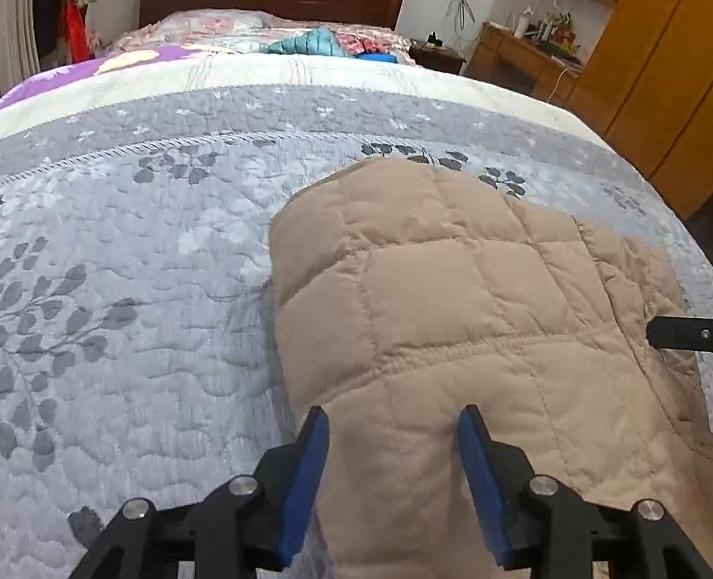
In the actual world, the spot at [531, 68] is how far from the spot at [181, 149], in centimeters? No need to be exact.
Answer:
244
In this picture, how far from the camera is the spot at [181, 149], in centimeters? No need to be exact.
Answer:
32
Calculate the distance from the spot at [443, 471] to the spot at [649, 202]. In centimeters, please. No need to be exact.
Answer:
61
